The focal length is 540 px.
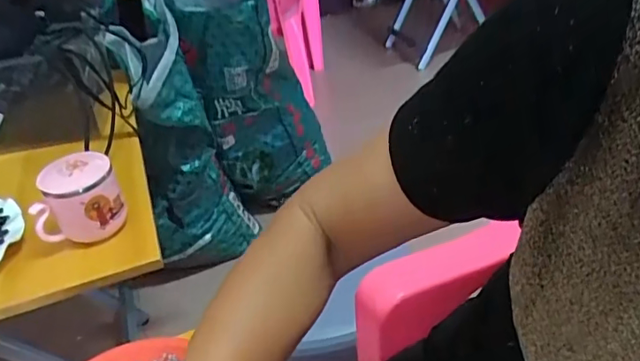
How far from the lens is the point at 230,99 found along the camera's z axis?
1.175 m

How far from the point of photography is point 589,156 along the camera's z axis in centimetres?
25.4

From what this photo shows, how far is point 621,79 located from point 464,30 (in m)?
1.855

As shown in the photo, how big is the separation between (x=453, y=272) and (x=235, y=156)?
84.5 cm

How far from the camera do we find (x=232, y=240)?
4.314 ft

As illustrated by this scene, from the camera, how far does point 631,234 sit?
25.7 cm

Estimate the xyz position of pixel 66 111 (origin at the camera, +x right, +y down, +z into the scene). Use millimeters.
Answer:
(-424, -116, 904)

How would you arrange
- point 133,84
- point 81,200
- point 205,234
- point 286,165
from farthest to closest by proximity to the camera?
point 286,165, point 205,234, point 133,84, point 81,200

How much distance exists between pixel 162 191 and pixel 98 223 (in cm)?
49.4

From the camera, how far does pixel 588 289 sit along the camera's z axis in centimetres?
29.1

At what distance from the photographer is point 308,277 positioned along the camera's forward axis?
38.3 cm

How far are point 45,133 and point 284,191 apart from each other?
2.085ft

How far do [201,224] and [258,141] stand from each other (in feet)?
0.803

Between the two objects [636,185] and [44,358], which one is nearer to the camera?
[636,185]

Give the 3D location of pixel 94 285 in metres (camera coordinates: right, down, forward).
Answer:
(-0.252, 0.117, 0.602)

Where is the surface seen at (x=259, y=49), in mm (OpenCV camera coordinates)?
(-129, -279, 1150)

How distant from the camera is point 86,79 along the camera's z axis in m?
0.769

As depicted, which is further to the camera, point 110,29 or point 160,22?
point 160,22

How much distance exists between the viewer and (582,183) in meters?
0.262

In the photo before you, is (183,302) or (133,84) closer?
(133,84)

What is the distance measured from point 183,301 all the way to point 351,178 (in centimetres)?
98.2

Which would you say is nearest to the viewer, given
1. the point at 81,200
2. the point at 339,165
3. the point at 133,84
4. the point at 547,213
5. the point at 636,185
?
the point at 636,185

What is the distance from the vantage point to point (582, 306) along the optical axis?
299 millimetres
